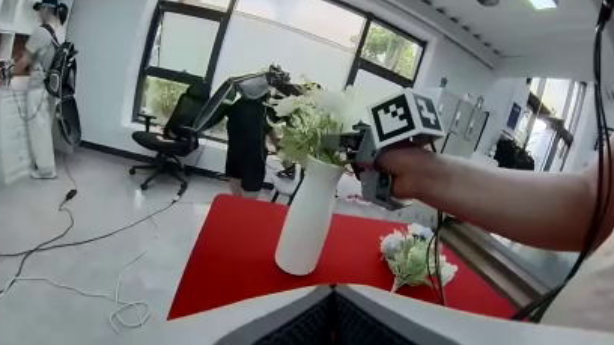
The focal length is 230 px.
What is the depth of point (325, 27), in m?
2.705
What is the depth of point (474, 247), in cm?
272.1
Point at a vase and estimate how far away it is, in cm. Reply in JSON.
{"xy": [307, 223], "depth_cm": 40.6}
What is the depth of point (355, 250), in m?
0.596
